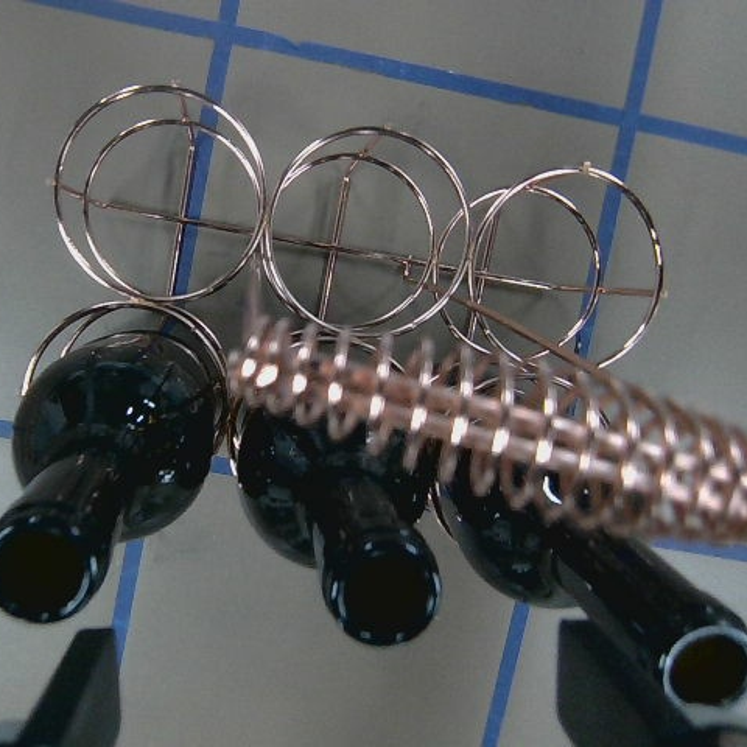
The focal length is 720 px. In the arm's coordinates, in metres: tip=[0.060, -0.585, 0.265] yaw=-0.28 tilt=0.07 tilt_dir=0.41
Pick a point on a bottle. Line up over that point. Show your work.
Bottle: pixel (114, 428)
Going straight down, the gripper lands at: (327, 618)
Error right in the picture: about -0.059 m
Error up in the picture: about 0.040 m
Picture right, in the arm's axes = (cos(yaw), sin(yaw)) = (cos(-0.28), sin(-0.28)) = (0.961, -0.276)
Picture up, in the arm's axes = (-sin(yaw), cos(yaw)) = (0.276, 0.961)
Move = error right * picture right + error up * picture up = -0.059 * (0.961, -0.276) + 0.040 * (0.276, 0.961) = (-0.046, 0.055) m
Goal = tip + move = (0.060, -0.585) + (-0.046, 0.055) = (0.014, -0.530) m
Length of the move = sqrt((-0.046)^2 + 0.055^2) = 0.072 m
Lined up before moving (within 0.02 m)? 0.072 >= 0.02, so no
